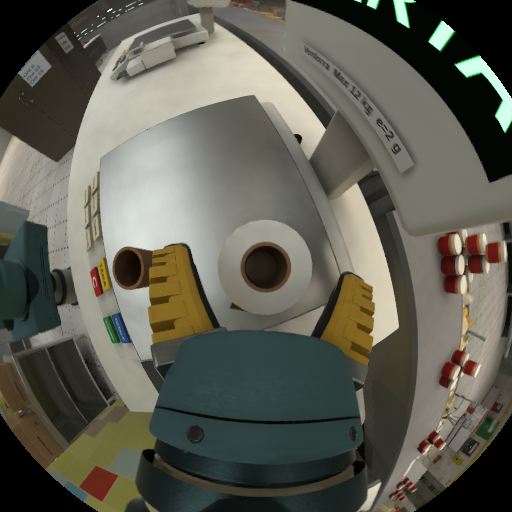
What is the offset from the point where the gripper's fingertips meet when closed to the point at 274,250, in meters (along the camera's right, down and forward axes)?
(0.010, -0.021, 0.039)

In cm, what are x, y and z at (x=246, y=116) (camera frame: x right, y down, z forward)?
(-1.4, -20.6, 21.2)

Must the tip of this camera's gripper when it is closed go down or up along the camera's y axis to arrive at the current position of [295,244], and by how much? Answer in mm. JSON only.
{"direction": "up", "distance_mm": 25}

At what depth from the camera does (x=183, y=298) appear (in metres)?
0.070

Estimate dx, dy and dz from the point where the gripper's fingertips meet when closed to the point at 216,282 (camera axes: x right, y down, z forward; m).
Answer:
(-0.049, 0.013, 0.078)

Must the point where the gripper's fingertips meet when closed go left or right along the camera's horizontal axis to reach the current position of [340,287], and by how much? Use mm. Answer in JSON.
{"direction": "right", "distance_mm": 44}

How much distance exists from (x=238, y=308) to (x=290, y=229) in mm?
77

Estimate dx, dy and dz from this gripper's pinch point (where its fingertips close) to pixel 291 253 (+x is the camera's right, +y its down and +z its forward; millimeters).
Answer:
(23, -18, 25)

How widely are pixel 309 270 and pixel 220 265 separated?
71 mm

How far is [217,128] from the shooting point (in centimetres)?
20.9

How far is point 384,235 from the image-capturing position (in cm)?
40.7

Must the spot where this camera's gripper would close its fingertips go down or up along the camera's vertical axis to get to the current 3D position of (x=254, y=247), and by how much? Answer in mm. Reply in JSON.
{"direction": "up", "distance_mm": 22}

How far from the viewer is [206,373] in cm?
3.5

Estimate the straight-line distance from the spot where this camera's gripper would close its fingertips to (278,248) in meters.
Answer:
0.035

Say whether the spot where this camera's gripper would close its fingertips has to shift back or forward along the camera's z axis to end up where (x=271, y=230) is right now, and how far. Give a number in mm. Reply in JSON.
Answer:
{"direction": "forward", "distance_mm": 26}

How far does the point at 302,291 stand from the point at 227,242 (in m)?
0.071

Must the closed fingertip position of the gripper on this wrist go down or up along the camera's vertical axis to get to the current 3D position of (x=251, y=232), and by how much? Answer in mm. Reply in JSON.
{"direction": "up", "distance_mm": 34}

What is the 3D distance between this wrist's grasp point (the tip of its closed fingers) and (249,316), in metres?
0.093

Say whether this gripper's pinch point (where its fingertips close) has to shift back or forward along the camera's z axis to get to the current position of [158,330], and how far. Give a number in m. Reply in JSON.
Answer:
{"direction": "back", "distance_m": 0.058}

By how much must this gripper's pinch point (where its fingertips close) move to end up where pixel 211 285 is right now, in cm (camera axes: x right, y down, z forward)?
(-5.5, 1.7, 7.8)
